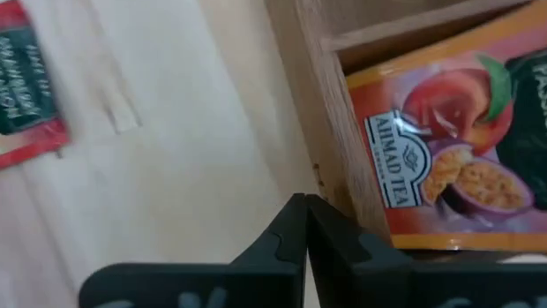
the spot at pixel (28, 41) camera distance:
12.4 cm
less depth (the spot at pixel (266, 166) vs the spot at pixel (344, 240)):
the spot at pixel (344, 240)
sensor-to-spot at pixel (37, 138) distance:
12.2 cm
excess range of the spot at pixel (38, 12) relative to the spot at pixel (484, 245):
4.2 cm
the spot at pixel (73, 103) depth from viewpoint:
12.6 cm
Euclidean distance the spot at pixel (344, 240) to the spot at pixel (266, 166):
6.4 cm
